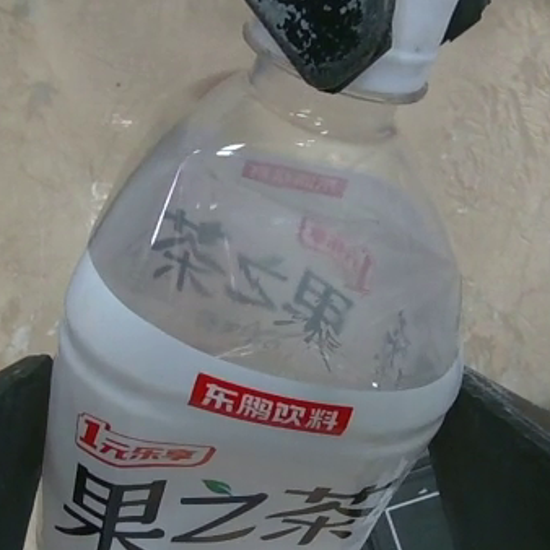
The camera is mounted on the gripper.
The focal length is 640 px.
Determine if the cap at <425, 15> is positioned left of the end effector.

nope

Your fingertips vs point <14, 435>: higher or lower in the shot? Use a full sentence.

The fingertips are higher in the shot.

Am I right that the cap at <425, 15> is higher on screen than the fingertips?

Yep.

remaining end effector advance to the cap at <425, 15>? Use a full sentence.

Along where the gripper points, the separation between its tips and the cap at <425, 15> is 0.2 inches.

